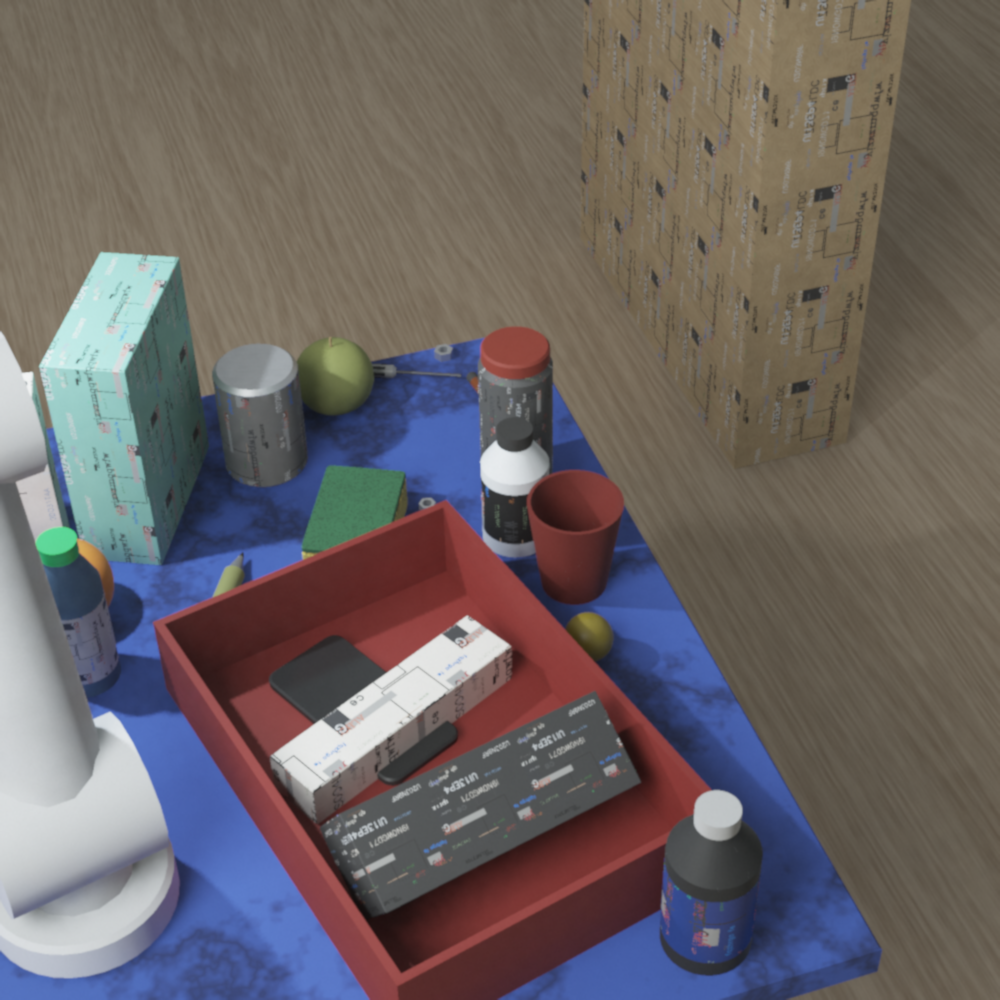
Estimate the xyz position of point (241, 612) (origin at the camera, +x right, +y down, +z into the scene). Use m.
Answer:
(-0.202, 0.088, 1.401)

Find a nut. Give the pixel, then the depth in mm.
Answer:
(443,352), 1740 mm

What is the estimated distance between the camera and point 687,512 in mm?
2708

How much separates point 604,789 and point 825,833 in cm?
107.8

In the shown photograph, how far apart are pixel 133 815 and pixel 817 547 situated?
1642 millimetres

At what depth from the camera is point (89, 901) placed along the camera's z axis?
120.8 cm

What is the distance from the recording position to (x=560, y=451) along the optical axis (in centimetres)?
162.6

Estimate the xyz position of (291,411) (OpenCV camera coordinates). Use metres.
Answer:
(-0.181, -0.077, 1.554)

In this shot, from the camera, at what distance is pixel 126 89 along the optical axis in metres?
3.72

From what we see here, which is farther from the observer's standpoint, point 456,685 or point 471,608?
point 471,608

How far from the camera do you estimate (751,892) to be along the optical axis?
3.823ft

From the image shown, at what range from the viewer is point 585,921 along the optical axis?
120.2 cm

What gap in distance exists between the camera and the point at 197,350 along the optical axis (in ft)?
9.96

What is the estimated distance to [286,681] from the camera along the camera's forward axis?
1403mm

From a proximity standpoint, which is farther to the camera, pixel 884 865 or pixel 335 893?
pixel 884 865

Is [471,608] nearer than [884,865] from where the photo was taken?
Yes

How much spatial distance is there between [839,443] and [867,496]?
123mm

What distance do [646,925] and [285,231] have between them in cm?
226.9
